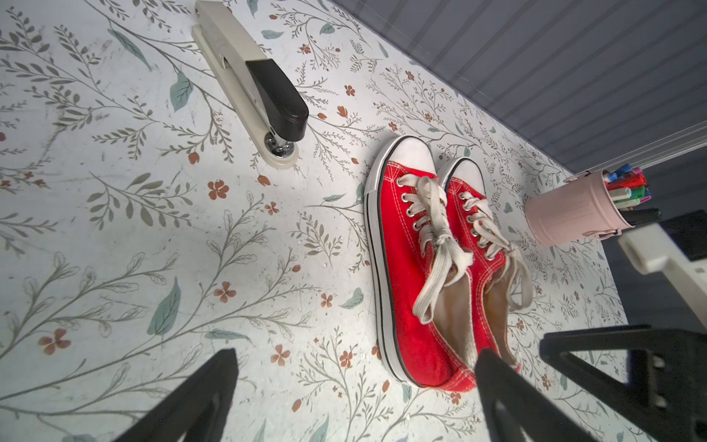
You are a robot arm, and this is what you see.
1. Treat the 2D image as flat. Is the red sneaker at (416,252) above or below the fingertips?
Above.
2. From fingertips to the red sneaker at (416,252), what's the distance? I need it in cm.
About 16.2 centimeters.
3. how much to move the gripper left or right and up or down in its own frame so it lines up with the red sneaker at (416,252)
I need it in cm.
6.3 centimeters right, 4.8 centimeters down.
